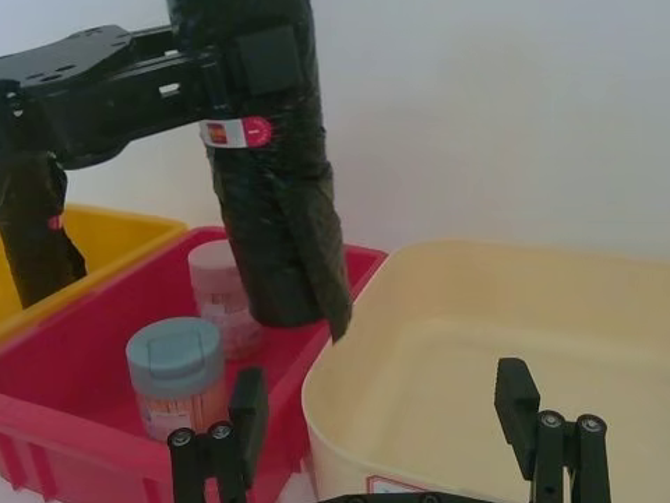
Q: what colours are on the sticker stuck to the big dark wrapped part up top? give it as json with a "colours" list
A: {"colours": ["white", "red"]}
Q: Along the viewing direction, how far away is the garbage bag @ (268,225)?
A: 209 millimeters.
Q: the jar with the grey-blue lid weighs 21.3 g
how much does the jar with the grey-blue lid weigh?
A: 21.3 g
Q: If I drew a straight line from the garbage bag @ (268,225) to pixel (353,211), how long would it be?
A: 306 millimeters.
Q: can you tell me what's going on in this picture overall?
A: there are three open bins against a pale wall: a yellow one, a red one and a cream one. two lidded jars sit in the red bin, while the cream one looks empty as far as it can be seen. a black robot arm with parts wrapped in dark plastic reaches in from the upper left.
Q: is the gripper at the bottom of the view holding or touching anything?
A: no, nothing between its jaws
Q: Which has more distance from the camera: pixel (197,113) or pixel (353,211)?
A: Pixel (353,211).
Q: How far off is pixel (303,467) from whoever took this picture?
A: 318 millimeters.
